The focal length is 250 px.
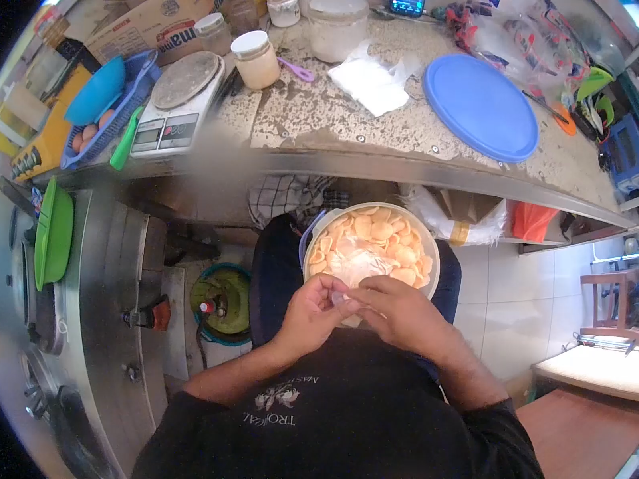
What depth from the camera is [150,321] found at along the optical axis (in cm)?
55.0

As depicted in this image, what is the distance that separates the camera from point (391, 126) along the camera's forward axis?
308 millimetres

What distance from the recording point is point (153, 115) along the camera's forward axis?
1.019 feet

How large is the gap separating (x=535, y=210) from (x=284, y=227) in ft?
2.607

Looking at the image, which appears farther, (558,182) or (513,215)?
(513,215)

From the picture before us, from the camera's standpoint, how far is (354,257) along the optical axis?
0.424 meters

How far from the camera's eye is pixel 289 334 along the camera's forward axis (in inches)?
12.23

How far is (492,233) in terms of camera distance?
548 mm

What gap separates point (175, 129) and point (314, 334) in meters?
0.362

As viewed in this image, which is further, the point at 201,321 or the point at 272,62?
the point at 201,321

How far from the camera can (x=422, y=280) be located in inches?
16.92

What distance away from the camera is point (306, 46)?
34.2 centimetres

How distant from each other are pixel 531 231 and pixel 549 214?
0.092 metres

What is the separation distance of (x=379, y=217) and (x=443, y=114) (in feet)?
0.740

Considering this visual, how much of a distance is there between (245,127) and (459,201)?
0.516 metres

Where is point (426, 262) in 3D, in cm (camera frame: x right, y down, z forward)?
(20.0, 4.4, 43.1)

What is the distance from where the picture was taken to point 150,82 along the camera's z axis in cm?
32.0

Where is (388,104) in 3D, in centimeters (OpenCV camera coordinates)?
(9.4, -19.3, 30.4)

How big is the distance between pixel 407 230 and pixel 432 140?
0.624 ft

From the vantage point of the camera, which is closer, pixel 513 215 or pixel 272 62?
pixel 272 62

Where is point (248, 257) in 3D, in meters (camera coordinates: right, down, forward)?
(-0.221, 0.056, 0.746)
